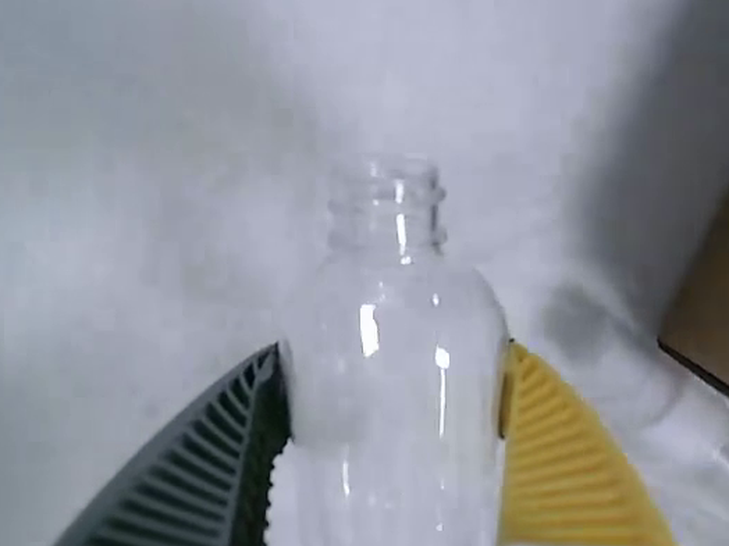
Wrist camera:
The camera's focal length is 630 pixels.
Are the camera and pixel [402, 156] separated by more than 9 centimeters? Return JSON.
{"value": true}

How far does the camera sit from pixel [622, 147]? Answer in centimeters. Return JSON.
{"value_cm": 17.8}

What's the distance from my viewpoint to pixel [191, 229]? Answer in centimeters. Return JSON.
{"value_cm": 17.7}

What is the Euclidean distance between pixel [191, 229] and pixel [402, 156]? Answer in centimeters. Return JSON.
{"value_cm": 6.3}

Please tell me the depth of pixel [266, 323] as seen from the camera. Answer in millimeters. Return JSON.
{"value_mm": 182}

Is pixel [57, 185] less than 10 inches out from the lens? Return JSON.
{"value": true}

